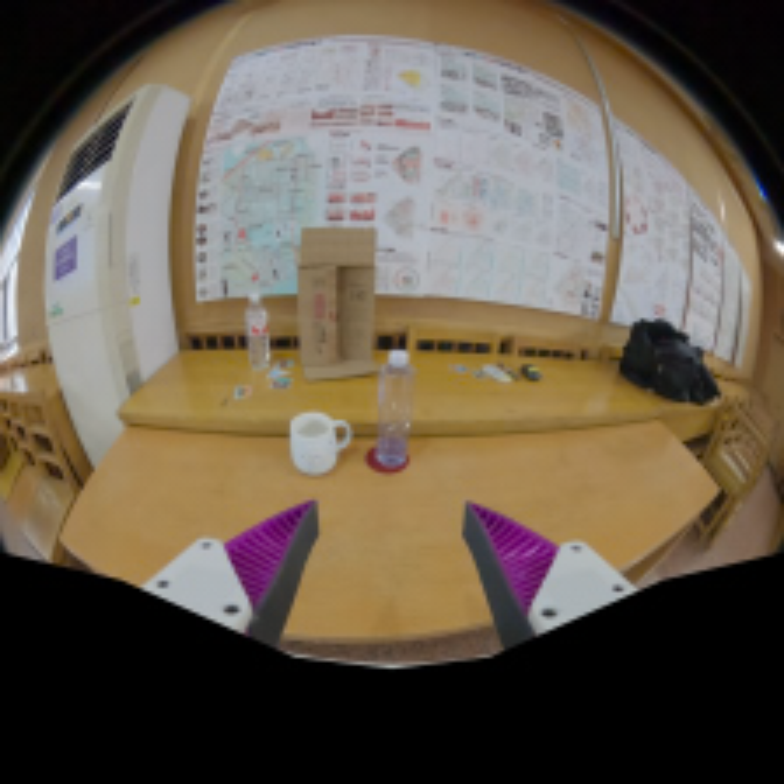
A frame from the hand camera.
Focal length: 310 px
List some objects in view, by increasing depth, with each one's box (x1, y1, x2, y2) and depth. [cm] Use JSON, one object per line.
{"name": "clear plastic bottle", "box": [374, 350, 413, 469], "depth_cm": 52.1}
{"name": "white mug", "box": [290, 413, 354, 476], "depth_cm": 52.3}
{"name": "cardboard box", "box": [298, 228, 378, 382], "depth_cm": 78.0}
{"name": "clear plastic bottle", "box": [245, 290, 270, 371], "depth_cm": 79.6}
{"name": "wooden chair", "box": [406, 326, 500, 354], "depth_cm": 109.0}
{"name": "wooden chair", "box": [374, 322, 410, 350], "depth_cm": 111.0}
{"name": "wooden chair", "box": [500, 336, 592, 360], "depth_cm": 113.8}
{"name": "wooden chair", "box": [598, 343, 623, 360], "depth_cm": 122.9}

